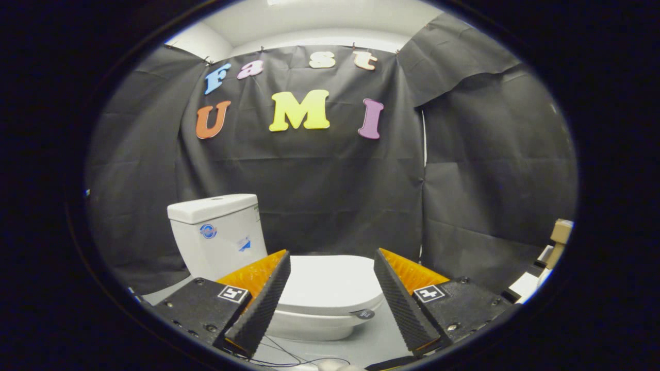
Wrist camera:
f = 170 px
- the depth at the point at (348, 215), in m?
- Somewhere near 1.143 m.
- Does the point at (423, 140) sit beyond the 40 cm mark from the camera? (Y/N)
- Y
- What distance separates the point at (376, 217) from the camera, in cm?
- Around 114.7 cm.
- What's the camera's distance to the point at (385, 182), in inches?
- It's about 43.0 in away.
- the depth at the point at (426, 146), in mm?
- Somewhere near 927 mm.
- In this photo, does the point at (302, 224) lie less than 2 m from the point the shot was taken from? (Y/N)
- Y
